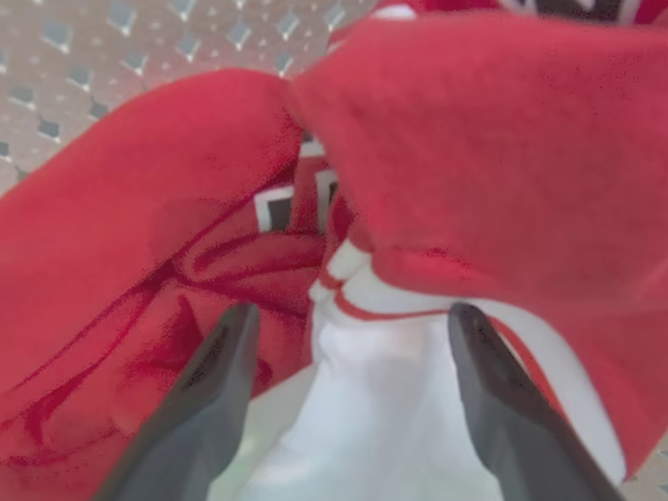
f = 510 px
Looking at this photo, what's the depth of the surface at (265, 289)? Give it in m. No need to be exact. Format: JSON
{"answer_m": 0.15}
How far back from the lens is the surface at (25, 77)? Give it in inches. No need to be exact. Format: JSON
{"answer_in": 4}
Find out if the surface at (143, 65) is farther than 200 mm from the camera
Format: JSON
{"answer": false}
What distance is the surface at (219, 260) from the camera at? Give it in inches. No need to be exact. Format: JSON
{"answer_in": 6}
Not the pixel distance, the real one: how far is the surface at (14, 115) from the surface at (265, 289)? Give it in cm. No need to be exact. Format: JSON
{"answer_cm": 7}
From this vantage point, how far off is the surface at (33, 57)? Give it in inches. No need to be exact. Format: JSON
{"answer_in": 4}
